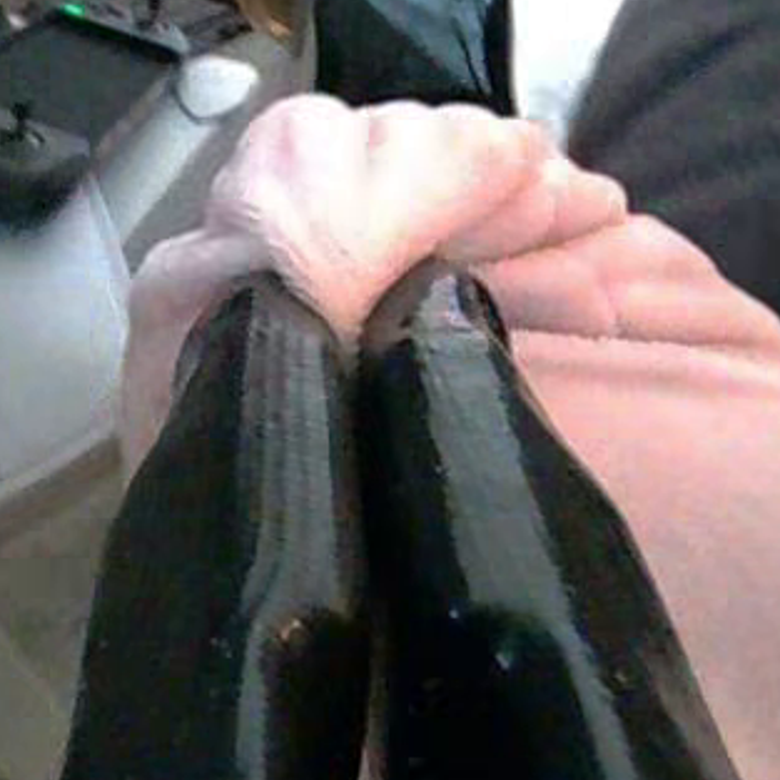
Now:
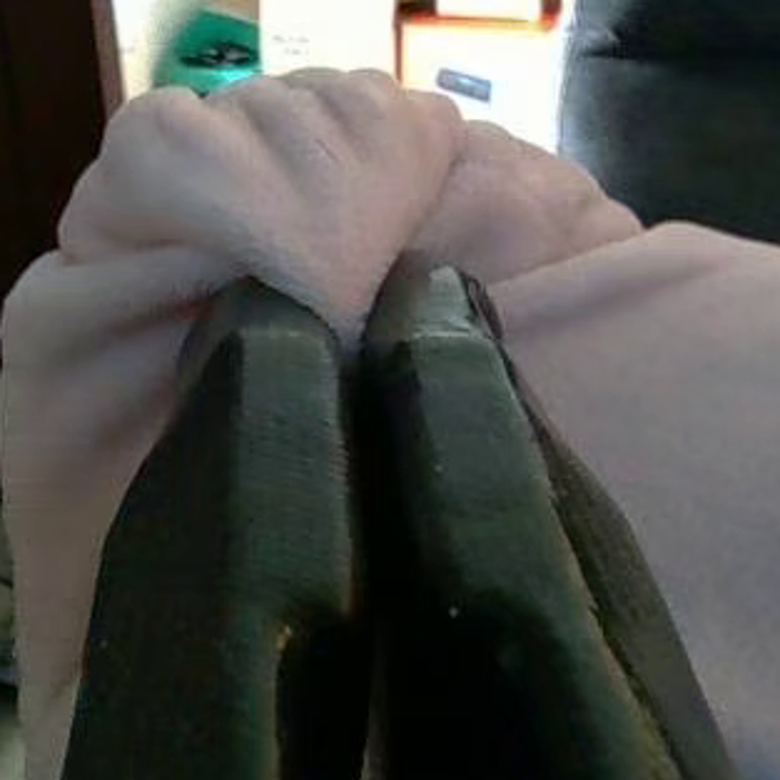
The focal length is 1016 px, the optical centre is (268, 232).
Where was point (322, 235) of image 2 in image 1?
moved
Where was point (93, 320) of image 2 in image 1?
moved
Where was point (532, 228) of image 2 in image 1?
moved
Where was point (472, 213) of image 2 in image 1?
moved
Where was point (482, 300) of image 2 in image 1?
on the gripper
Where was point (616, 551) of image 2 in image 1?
on the gripper
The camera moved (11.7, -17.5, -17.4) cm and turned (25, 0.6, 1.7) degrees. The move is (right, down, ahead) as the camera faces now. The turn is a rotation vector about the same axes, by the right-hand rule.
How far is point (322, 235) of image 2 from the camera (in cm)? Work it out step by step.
Same point in image 1: it moved, so can't triangulate
Depth by eye ≈ 9.1 cm
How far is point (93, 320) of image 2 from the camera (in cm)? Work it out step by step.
Same point in image 1: it moved, so can't triangulate
Depth by eye ≈ 10.5 cm
